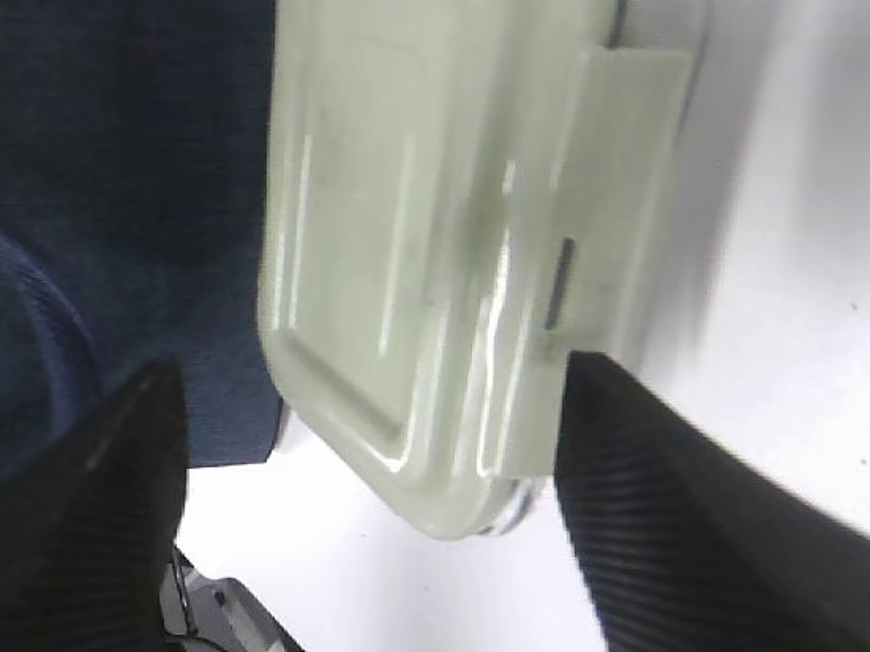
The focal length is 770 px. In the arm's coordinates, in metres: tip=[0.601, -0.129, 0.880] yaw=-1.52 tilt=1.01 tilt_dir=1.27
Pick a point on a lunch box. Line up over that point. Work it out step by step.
Lunch box: at (438, 196)
Spot straight below the gripper: (580, 357)
Gap right in the picture ≈ -0.022 m
Gap up in the picture ≈ 0.030 m
Picture right, in the arm's axes = (cos(yaw), sin(yaw)) = (cos(-1.52), sin(-1.52)) = (0.051, -0.999)
Picture up, in the arm's axes = (-sin(yaw), cos(yaw)) = (0.999, 0.051)
Move = gap right * picture right + gap up * picture up = -0.022 * (0.051, -0.999) + 0.030 * (0.999, 0.051) = (0.029, 0.024) m
Goal = tip + move = (0.601, -0.129) + (0.029, 0.024) = (0.630, -0.105) m
Distance to move = sqrt(0.029^2 + 0.024^2) = 0.038 m
Already lined up (within 0.02 m)? 0.038 >= 0.02, so no
